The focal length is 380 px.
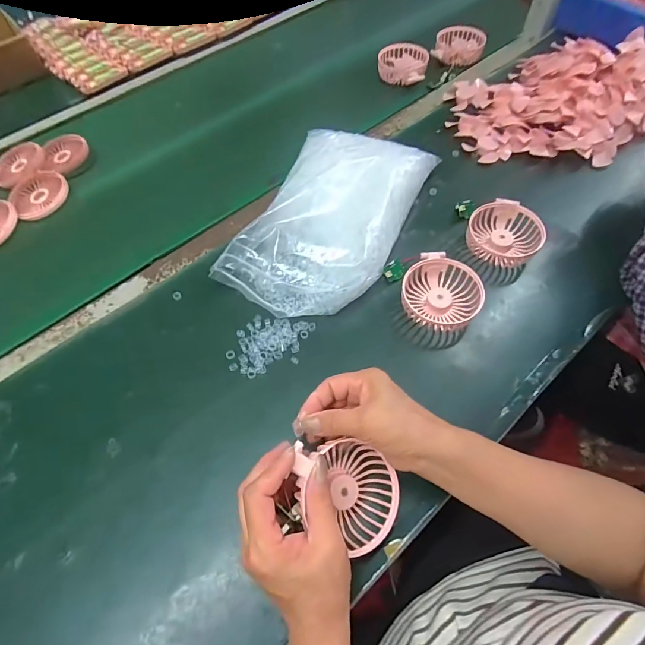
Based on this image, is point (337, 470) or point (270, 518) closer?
point (270, 518)

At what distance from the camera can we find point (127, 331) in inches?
17.62

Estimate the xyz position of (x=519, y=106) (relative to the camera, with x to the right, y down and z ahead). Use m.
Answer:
(0.317, -0.348, 0.613)

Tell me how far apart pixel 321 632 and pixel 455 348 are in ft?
0.973

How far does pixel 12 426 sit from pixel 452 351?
476 mm

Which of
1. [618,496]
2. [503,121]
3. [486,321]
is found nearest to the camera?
[618,496]

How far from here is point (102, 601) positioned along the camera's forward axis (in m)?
0.315

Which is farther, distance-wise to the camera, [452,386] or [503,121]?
[503,121]

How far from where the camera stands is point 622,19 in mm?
680

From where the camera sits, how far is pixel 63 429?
15.29 inches

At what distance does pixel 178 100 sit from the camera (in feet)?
2.373

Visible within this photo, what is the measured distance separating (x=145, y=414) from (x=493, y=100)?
0.697 m

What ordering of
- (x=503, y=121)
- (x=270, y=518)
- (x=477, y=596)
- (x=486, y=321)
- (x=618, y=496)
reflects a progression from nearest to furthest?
(x=270, y=518) → (x=618, y=496) → (x=477, y=596) → (x=486, y=321) → (x=503, y=121)

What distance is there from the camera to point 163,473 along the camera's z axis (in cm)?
37.2

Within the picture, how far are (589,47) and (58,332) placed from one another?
3.086 feet

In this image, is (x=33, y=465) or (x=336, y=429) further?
(x=33, y=465)

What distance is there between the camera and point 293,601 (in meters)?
0.255

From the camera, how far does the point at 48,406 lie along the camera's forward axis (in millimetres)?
398

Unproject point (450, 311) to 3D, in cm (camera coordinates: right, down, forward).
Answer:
(14.9, -1.3, 44.5)

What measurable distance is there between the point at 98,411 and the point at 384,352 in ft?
1.035

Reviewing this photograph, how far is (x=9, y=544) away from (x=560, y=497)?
46.6 centimetres

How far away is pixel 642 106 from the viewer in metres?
0.592

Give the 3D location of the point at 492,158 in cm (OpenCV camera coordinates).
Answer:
(25.8, -24.9, 58.0)
